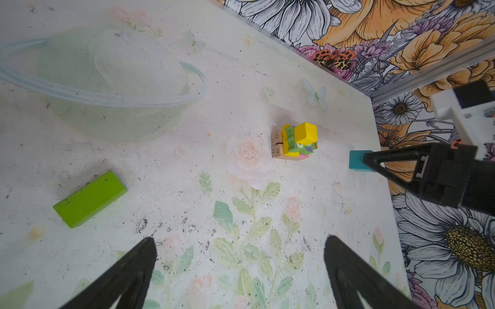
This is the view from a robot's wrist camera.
<question>How wide is the lime green block at column 89, row 199, so I know how far to open the claw in inches? Return JSON.</question>
<answer>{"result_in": 1.2}</answer>
